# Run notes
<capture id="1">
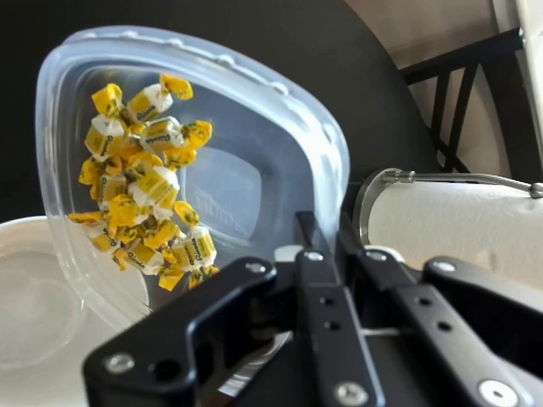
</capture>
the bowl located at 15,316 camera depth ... 34.6 cm
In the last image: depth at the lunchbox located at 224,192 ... 21.7 cm
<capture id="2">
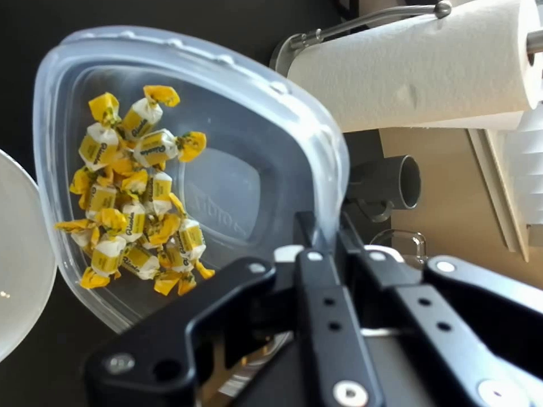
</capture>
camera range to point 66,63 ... 17.5 cm
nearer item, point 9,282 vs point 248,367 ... Point 248,367
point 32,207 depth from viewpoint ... 28.9 cm
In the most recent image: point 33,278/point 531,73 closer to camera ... Point 33,278
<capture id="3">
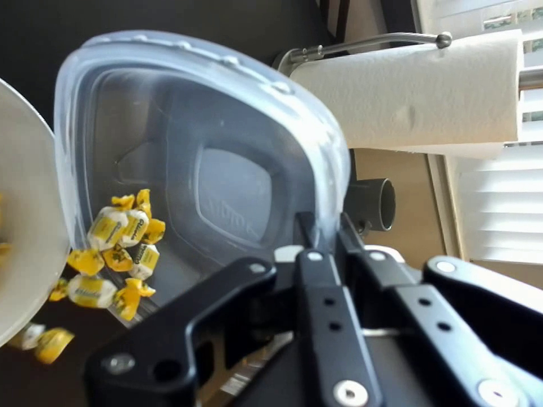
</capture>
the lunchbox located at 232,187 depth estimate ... 22.2 cm
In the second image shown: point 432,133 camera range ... 105.4 cm
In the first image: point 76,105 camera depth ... 19.6 cm
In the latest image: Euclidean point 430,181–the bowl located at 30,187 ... 101.7 cm
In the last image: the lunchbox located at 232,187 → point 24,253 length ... 15.2 cm
